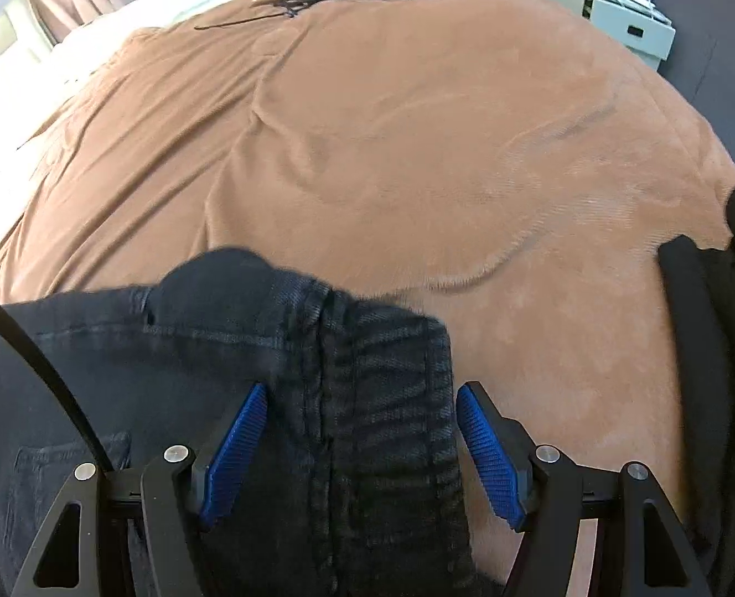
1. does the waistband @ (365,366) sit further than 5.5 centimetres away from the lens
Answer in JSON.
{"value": true}
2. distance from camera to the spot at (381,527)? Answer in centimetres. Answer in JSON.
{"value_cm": 9.5}
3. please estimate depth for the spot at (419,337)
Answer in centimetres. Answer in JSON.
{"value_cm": 11.9}
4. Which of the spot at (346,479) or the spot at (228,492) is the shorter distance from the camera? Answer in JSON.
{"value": "spot at (228,492)"}
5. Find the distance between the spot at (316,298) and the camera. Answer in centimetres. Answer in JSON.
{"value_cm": 12.3}
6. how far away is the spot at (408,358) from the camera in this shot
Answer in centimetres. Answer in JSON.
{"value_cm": 11.6}
